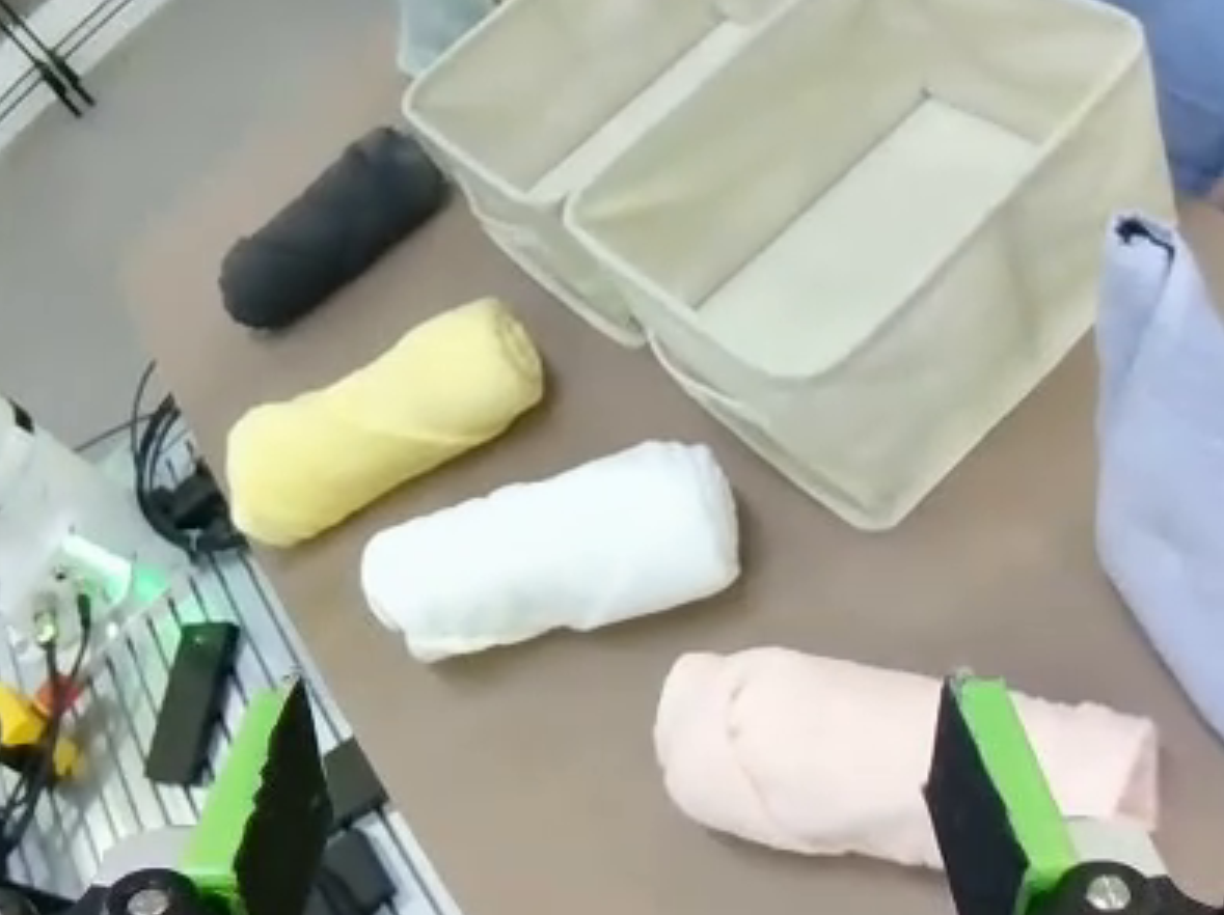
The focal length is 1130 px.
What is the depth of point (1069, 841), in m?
0.102
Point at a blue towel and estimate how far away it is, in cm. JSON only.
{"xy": [1213, 549], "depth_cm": 42.2}
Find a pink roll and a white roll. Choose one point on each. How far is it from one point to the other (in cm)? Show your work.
Pink roll: pixel (798, 751), depth ~ 46.8 cm
White roll: pixel (596, 546), depth ~ 58.3 cm
Offset across the image ~ 11.6 cm
Depth offset = 58.3 - 46.8 = 11.5 cm
Distance = sqrt(offset across the image**2 + depth offset**2) = sqrt(11.6**2 + 11.5**2) = 16.3 cm
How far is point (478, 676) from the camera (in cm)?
65.4
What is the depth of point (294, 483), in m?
0.727
